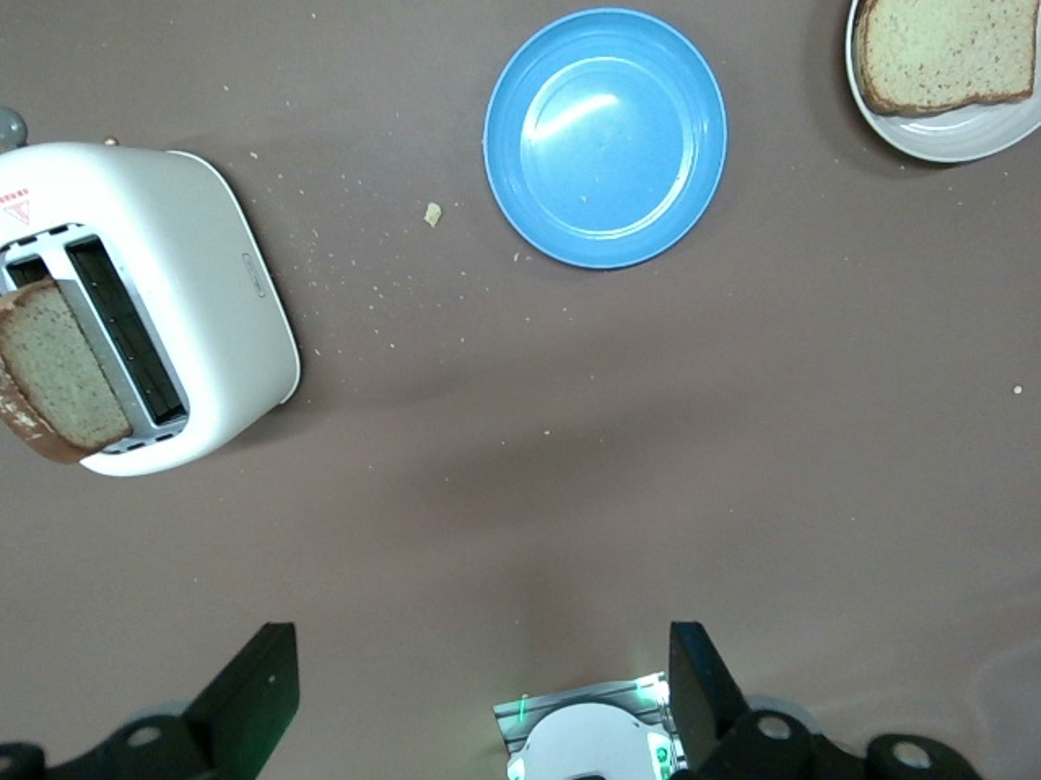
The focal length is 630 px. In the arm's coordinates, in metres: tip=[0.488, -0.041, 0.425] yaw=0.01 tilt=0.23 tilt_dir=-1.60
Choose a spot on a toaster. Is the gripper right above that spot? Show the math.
Toaster: pixel (139, 231)
Where the gripper would land: (518, 314)
Error right in the picture ≈ -0.238 m
Error up in the picture ≈ 0.090 m
Picture right, in the arm's axes = (cos(yaw), sin(yaw)) = (cos(0.01), sin(0.01)) = (1.000, 0.010)
Picture up, in the arm's axes = (-sin(yaw), cos(yaw)) = (-0.010, 1.000)
Move = error right × picture right + error up × picture up = -0.238 × (1.000, 0.010) + 0.090 × (-0.010, 1.000) = (-0.239, 0.088) m
New position = tip + move = (0.488, -0.041) + (-0.239, 0.088) = (0.249, 0.047) m
Length of the move = √((-0.239)² + 0.088²) = 0.255 m
Lined up (within 0.02 m)? 0.255 ≥ 0.02, so no
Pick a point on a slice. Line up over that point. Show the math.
Slice: pixel (59, 405)
Where the gripper would land: (518, 314)
Error right in the picture ≈ -0.274 m
Error up in the picture ≈ -0.007 m
Picture right, in the arm's axes = (cos(yaw), sin(yaw)) = (cos(0.01), sin(0.01)) = (1.000, 0.010)
Picture up, in the arm's axes = (-sin(yaw), cos(yaw)) = (-0.010, 1.000)
Move = error right × picture right + error up × picture up = -0.274 × (1.000, 0.010) + (-0.007) × (-0.010, 1.000) = (-0.274, -0.010) m
New position = tip + move = (0.488, -0.041) + (-0.274, -0.010) = (0.214, -0.051) m
Length of the move = √((-0.274)² + (-0.010)²) = 0.274 m
Lined up already (within 0.02 m)? 0.274 ≥ 0.02, so no
